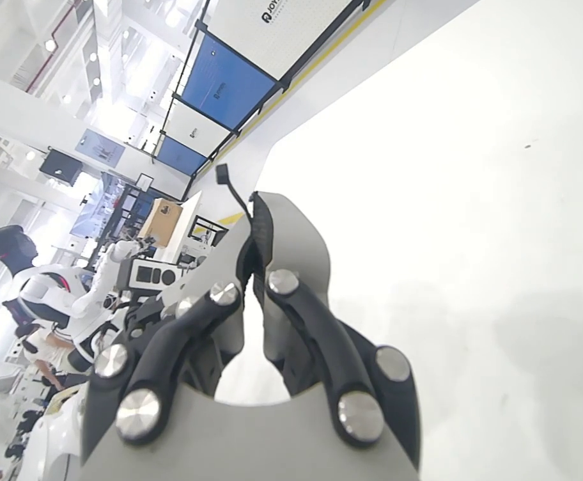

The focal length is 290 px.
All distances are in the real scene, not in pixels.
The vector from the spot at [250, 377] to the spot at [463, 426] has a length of 11.3 inches.
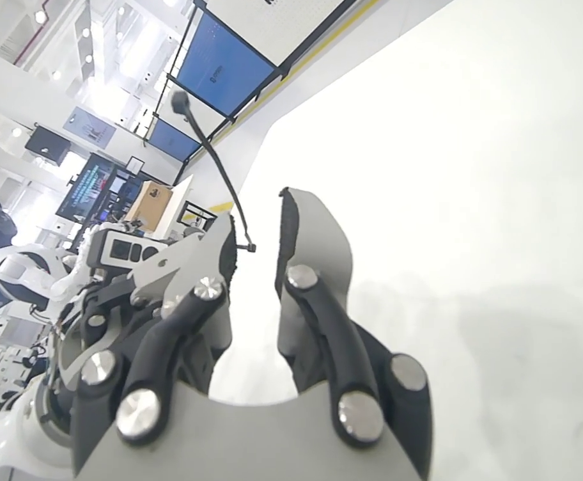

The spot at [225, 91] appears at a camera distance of 123.8 inches.
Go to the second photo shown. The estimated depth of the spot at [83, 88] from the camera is 171.4 inches.
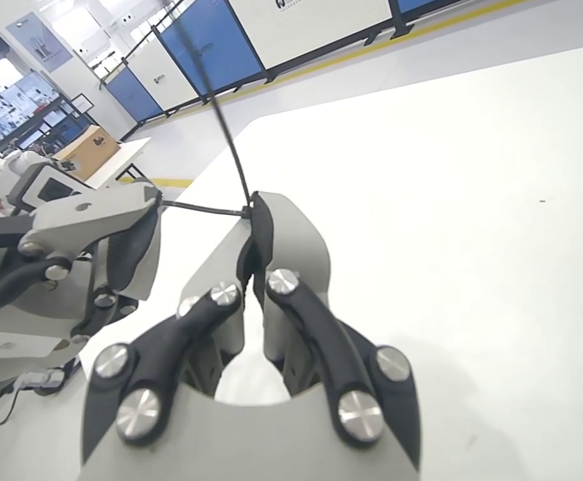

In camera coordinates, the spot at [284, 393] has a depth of 9.5 inches.
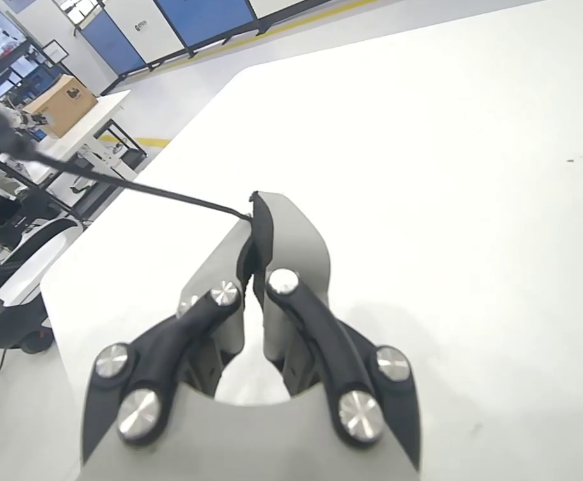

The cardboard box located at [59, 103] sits 55.1 inches from the camera.
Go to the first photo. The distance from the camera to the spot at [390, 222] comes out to 12.3 inches.
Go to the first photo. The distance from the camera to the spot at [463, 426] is 8.0 inches.
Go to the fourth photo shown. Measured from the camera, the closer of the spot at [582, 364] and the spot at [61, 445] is the spot at [582, 364].
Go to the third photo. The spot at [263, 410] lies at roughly 2.5 inches from the camera.
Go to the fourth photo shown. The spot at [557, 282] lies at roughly 6.7 inches from the camera.
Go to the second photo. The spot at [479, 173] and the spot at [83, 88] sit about 238.7 inches from each other.
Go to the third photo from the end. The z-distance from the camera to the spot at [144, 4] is 163.3 inches.
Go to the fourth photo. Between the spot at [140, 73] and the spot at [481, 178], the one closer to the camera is the spot at [481, 178].
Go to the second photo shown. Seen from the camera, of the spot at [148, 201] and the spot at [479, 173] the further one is the spot at [148, 201].
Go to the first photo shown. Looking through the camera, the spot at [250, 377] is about 16.7 inches away.
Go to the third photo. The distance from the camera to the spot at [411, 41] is 73.4 inches.
